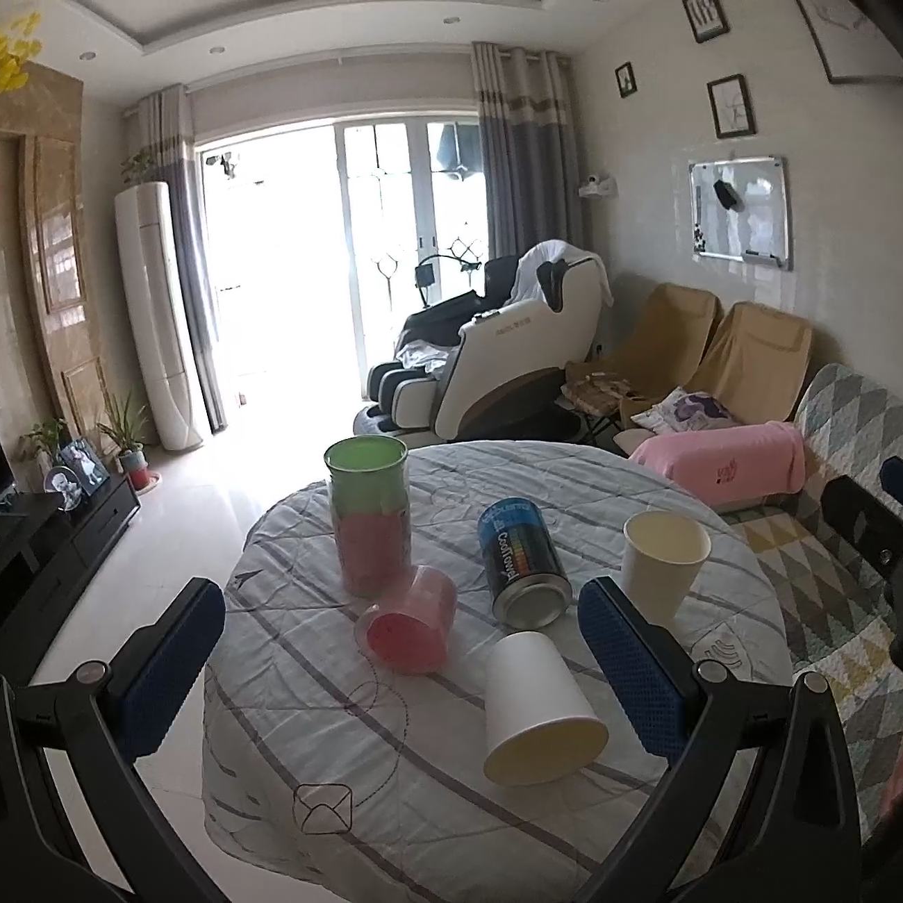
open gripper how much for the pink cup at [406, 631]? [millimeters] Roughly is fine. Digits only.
60
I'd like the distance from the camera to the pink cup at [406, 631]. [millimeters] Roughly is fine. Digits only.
275
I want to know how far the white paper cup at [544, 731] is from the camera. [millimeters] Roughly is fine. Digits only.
176
